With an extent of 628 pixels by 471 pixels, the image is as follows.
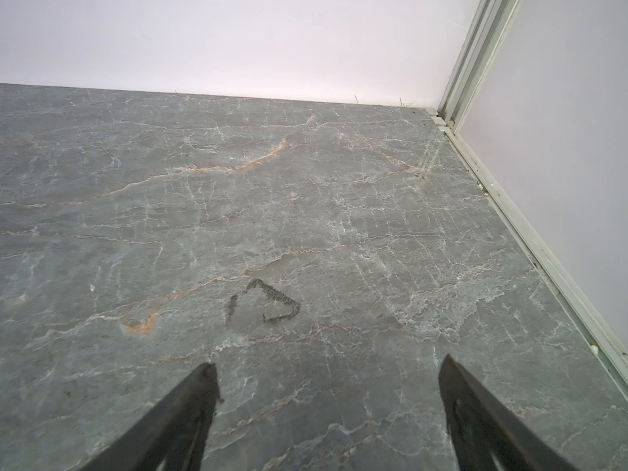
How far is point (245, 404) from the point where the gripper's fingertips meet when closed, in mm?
80

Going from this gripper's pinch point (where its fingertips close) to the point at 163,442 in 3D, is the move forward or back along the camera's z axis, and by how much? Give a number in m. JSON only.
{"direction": "back", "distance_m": 0.026}

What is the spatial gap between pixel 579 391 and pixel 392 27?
1.352 ft

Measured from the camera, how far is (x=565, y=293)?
0.748 feet

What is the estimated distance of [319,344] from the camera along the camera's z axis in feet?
0.567

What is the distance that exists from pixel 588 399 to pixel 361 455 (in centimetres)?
15.1

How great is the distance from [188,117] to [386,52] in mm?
284

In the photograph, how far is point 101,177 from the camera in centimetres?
25.3

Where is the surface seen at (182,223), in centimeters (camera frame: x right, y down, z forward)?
(-10.8, -1.0, 22.7)

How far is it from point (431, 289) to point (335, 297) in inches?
3.00

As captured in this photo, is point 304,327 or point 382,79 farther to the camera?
point 382,79

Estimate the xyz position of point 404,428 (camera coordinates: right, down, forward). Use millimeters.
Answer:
(51, 101, 148)

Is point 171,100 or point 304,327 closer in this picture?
point 304,327

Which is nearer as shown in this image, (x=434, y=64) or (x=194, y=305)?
(x=194, y=305)

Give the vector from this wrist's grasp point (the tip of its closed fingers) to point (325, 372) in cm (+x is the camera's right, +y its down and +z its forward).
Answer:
(0.3, 3.0, 6.7)

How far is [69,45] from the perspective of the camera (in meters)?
0.340

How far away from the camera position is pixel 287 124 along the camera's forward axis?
0.333m

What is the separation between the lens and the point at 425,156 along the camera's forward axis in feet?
1.026

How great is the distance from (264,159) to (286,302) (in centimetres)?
15.8

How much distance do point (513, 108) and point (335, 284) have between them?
0.312 m

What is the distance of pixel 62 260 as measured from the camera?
19.9cm

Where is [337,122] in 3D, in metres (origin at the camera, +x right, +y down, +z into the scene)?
(0.033, -0.141, 0.345)

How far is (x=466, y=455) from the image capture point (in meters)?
0.079

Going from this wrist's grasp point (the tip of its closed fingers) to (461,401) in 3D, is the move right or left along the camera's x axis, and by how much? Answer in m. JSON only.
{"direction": "right", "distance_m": 0.041}

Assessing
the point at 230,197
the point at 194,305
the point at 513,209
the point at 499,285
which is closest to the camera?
the point at 194,305

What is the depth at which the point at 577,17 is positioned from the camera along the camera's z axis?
0.778ft

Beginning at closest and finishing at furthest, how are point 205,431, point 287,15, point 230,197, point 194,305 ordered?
point 205,431
point 194,305
point 230,197
point 287,15
